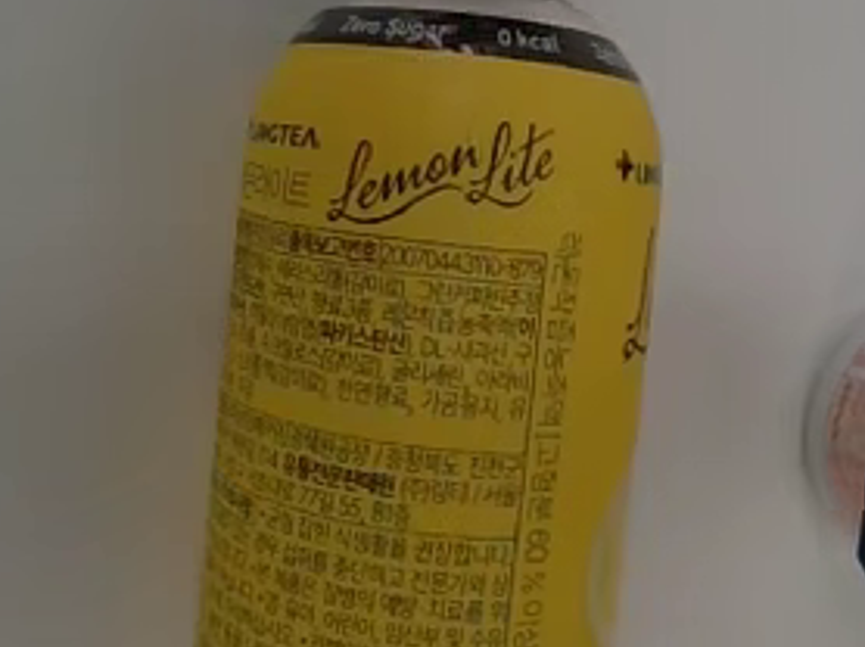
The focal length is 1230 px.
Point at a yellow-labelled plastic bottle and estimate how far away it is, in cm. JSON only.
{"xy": [446, 247], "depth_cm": 15.8}
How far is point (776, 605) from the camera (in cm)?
25.4
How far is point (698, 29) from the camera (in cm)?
24.3
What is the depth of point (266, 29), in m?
0.213
